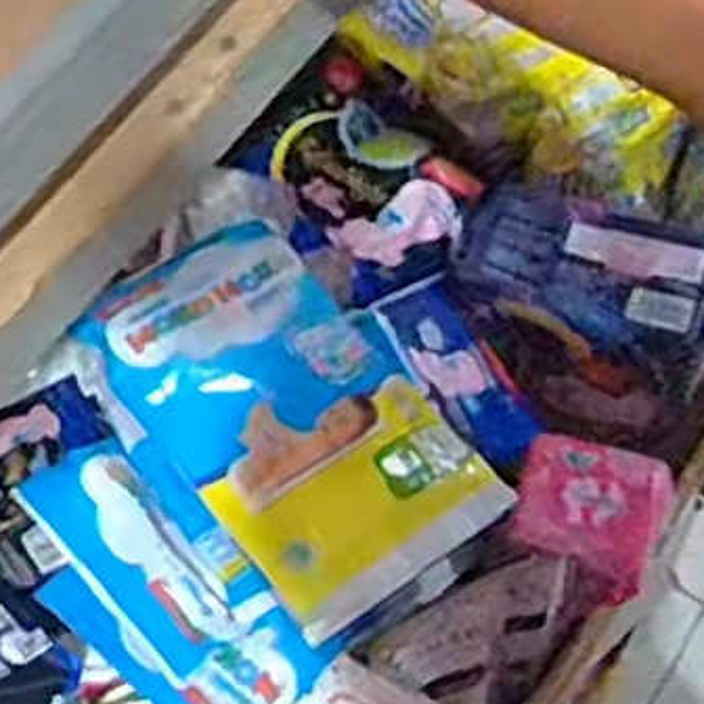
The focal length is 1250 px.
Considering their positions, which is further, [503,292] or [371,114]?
[371,114]

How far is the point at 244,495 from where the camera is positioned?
632 mm

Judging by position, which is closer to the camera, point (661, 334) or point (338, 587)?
point (338, 587)

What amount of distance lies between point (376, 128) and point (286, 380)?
287 millimetres

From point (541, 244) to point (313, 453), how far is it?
0.735 feet

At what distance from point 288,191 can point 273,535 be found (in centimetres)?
31.6

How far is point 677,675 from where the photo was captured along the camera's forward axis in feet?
4.993

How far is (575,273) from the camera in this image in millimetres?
766

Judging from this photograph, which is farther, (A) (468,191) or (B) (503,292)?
(A) (468,191)

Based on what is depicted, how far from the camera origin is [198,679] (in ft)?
2.083

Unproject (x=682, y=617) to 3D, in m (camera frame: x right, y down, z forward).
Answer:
(0.412, 0.331, 1.544)

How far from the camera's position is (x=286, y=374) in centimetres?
67.0

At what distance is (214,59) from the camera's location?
0.465 meters

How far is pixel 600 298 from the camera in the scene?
756 millimetres

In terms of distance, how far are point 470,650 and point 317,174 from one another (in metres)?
0.349

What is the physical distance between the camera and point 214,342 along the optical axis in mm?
675

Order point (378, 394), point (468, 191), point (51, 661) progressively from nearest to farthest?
point (51, 661)
point (378, 394)
point (468, 191)

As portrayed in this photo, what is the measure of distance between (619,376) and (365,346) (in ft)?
0.593

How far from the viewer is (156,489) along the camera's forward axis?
2.175 feet

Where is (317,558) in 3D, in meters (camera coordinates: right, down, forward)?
(-0.017, 0.101, 0.608)

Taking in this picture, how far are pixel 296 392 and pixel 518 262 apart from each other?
185 millimetres

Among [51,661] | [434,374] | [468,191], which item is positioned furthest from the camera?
[468,191]

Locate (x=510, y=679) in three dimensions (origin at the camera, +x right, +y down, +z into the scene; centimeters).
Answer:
(9.6, 19.9, 74.8)
